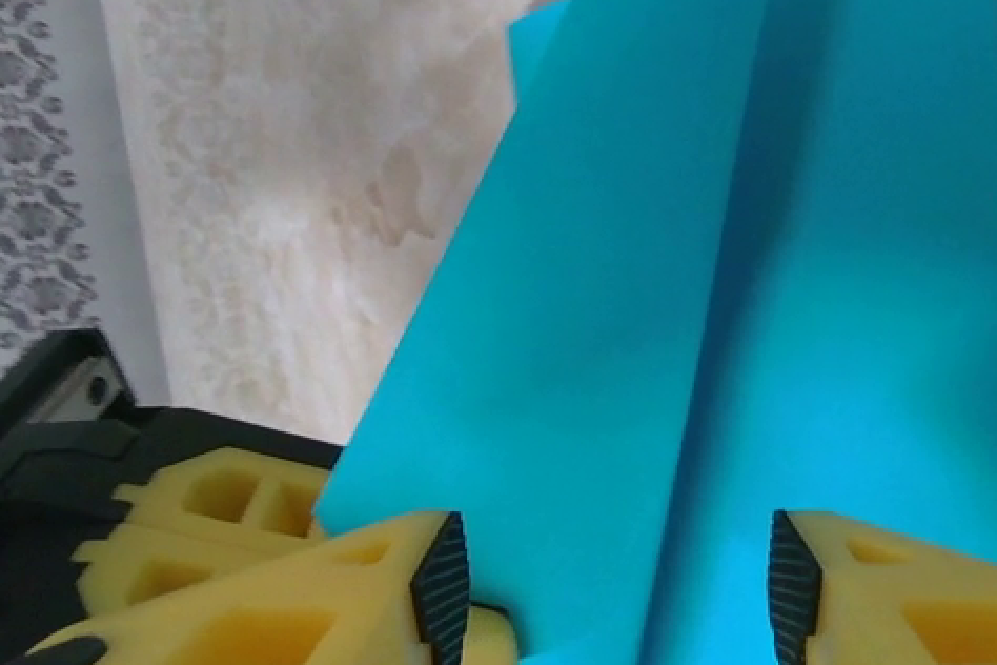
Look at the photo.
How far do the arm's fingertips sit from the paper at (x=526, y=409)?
Approx. 26 millimeters.
